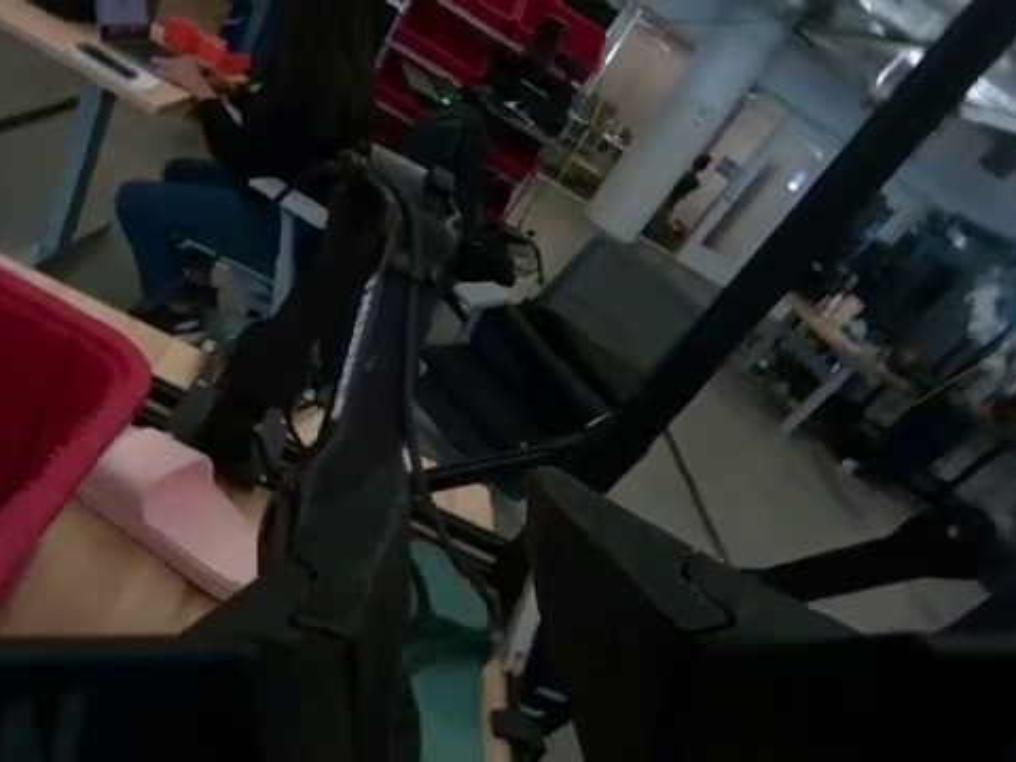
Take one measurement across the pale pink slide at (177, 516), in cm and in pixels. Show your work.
Actual size ≈ 9.4 cm
Endpoints: (153, 551), (211, 470)
Size in the image = √((211 - 153)² + (551 - 470)²) = 100 px
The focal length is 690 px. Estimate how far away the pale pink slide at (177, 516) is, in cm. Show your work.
Depth = focal length · actual size / size in the image = 690 · 9.4 / 100 = 64.9 cm
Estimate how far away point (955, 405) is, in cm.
516.0
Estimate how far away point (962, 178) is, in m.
4.976
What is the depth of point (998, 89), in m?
4.525
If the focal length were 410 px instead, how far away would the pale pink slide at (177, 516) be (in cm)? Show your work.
Depth = focal length · actual size / size in the image = 410 · 9.4 / 100 = 38.5 cm
